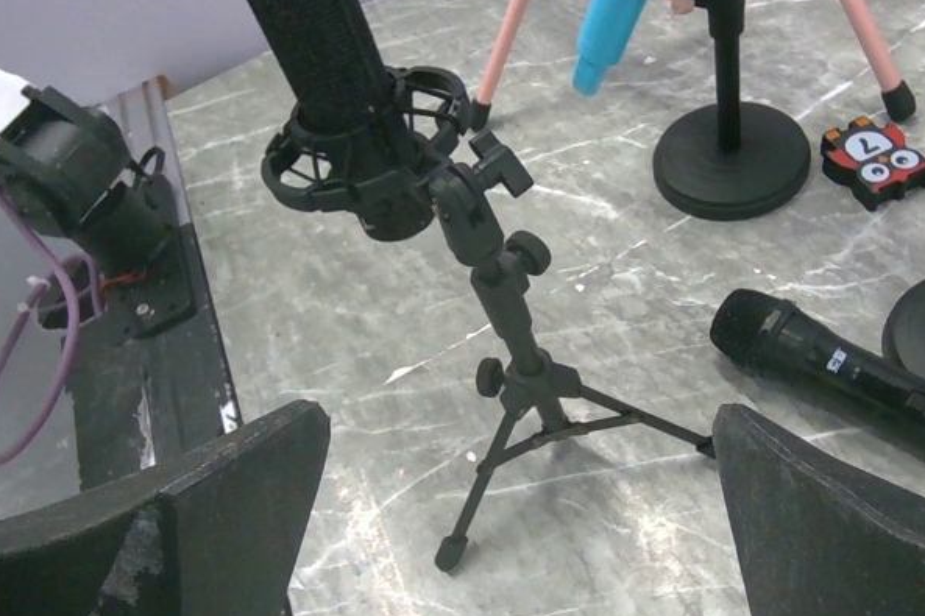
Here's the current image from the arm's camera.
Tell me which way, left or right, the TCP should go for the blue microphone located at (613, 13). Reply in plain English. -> From what I can see, right.
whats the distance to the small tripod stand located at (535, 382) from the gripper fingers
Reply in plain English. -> About 19.8 centimetres from the small tripod stand located at (535, 382).
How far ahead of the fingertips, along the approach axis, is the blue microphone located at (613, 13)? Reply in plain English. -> About 33.3 centimetres, forward only.
